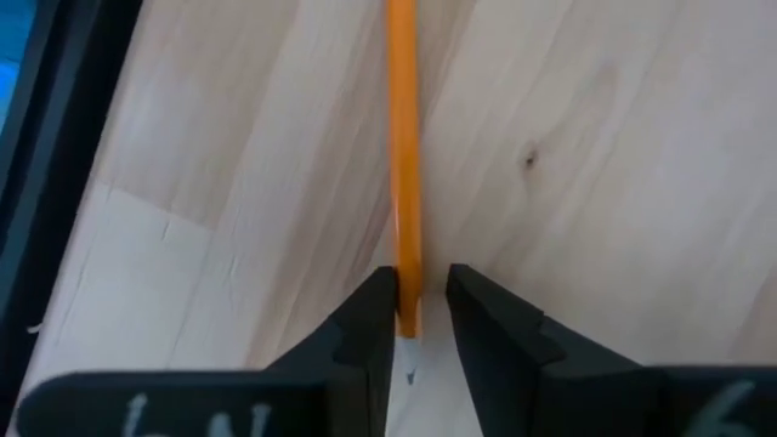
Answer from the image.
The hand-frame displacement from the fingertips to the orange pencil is 1 cm to the left, 3 cm up and 1 cm forward.
